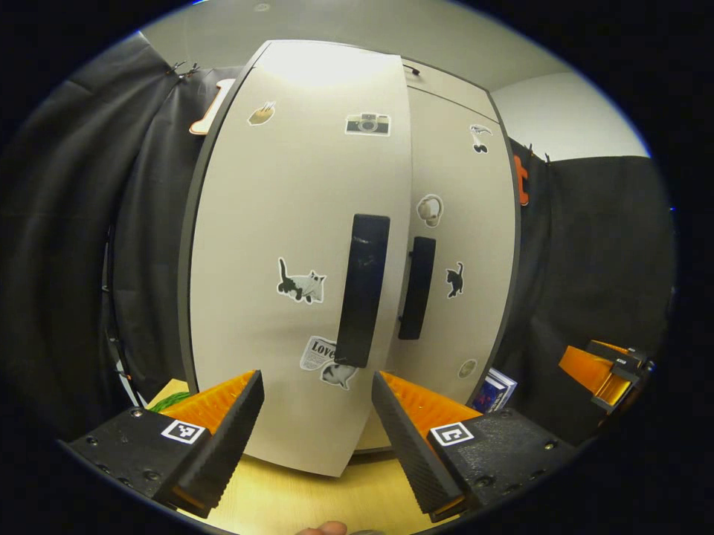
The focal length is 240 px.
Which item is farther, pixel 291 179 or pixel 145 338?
pixel 145 338

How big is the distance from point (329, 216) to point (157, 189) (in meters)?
0.65

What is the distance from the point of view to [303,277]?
0.18 meters

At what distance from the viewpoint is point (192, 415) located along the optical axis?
6.4cm

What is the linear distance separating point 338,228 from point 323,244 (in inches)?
0.68

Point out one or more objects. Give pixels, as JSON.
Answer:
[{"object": "wooden table", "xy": [294, 494]}, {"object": "dark handle", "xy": [362, 290]}, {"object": "small box", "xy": [494, 390]}]

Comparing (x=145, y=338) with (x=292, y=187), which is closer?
(x=292, y=187)

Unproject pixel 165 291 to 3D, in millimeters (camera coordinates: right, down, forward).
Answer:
(-532, 76, 505)

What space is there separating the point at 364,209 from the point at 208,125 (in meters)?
0.69

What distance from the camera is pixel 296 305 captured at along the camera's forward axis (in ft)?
0.58

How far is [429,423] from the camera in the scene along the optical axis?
7.8 cm

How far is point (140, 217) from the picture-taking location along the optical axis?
0.44 m

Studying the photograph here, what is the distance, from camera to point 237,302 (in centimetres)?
18.0

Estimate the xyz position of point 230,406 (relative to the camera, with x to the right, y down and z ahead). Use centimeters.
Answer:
(-5.6, 7.5, 8.2)

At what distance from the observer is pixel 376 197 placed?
17.3 cm

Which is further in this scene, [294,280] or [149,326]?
[149,326]

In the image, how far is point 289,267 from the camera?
0.18 metres

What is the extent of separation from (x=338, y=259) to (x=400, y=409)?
122 mm
